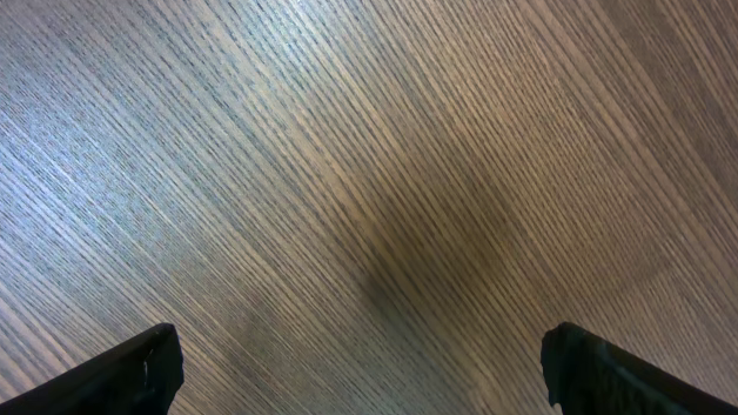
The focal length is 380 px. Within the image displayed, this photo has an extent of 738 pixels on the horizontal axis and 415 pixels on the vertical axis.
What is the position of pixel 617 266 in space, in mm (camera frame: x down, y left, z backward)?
(24, -101, -154)

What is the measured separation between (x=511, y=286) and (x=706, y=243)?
0.081m

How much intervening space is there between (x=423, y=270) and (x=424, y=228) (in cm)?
1.7

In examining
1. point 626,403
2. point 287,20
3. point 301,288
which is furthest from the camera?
point 301,288

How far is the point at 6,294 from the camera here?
0.489ft

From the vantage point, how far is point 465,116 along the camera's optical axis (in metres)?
0.140

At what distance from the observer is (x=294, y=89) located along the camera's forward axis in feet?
0.449

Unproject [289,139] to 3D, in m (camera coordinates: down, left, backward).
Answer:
(-0.025, 0.029, -0.140)

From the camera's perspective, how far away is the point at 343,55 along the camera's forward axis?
5.31 inches

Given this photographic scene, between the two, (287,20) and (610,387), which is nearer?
(610,387)

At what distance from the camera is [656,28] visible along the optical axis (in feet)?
0.444

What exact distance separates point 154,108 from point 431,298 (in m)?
0.127

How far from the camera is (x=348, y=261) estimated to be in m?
0.150

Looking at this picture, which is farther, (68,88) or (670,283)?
(670,283)

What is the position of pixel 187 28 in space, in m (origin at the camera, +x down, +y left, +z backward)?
(-0.062, 0.063, -0.131)

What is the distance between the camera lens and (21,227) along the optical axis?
144 mm

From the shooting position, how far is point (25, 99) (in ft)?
0.441

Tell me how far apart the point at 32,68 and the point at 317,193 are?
4.25 inches

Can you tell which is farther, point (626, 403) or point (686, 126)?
point (686, 126)

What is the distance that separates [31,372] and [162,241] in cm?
8.2

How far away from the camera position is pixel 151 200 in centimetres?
14.3

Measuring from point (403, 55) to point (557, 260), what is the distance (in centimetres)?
10.0

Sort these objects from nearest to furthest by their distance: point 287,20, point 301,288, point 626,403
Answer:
1. point 626,403
2. point 287,20
3. point 301,288
